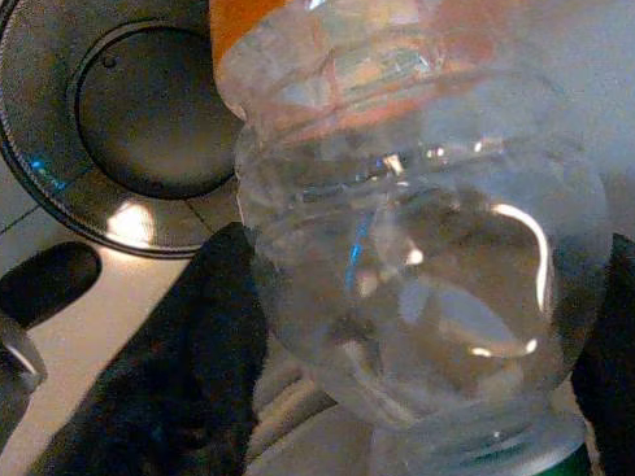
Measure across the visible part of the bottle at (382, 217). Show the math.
Actual size ≈ 5.3 cm
Edges: (255, 242), (597, 175)
Size in pixels = sqrt((597 - 255)^2 + (242 - 175)^2) = 349 px
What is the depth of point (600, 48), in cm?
22.8
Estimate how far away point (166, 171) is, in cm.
56.5
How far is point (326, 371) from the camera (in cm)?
7.9
